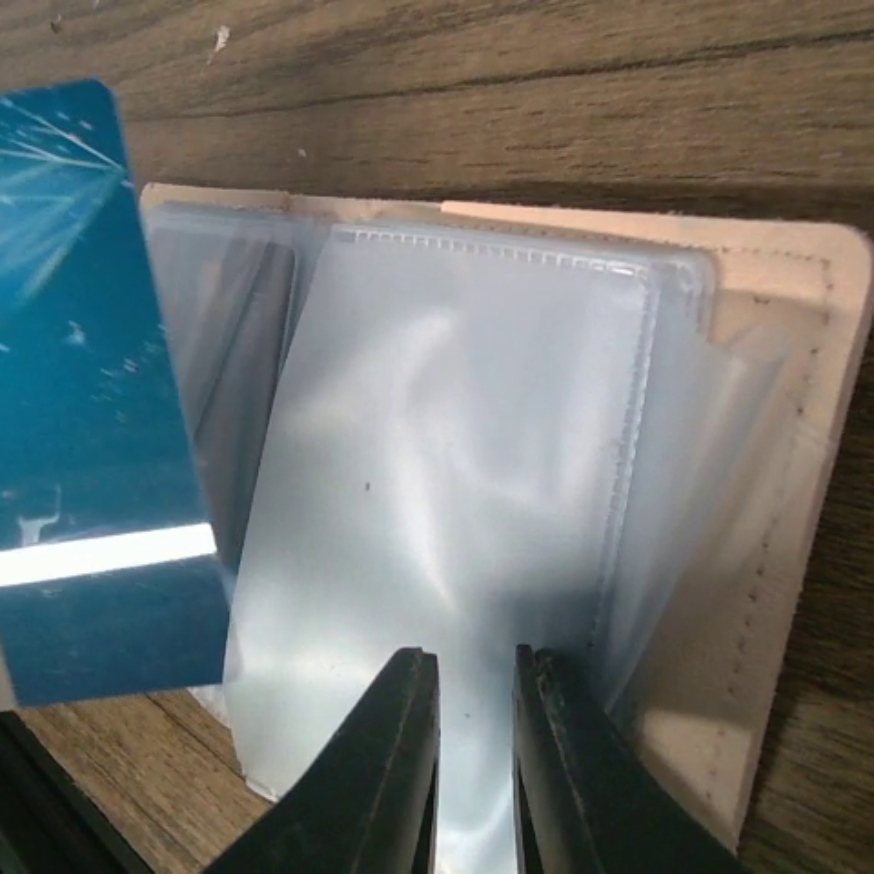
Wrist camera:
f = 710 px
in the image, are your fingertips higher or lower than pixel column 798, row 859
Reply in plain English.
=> The fingertips are higher in the image.
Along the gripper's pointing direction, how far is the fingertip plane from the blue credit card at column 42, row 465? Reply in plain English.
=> Along the gripper's pointing direction, the blue credit card lies ahead of the fingertips by 0.6 in.
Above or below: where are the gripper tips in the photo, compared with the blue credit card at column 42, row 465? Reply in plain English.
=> In the photo, the gripper tips are below the blue credit card at column 42, row 465.
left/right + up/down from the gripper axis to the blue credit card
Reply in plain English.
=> In the plane perpendicular to the gripper's axis, the tool must move to align with the blue credit card by 2.4 in left and 1.0 in up.
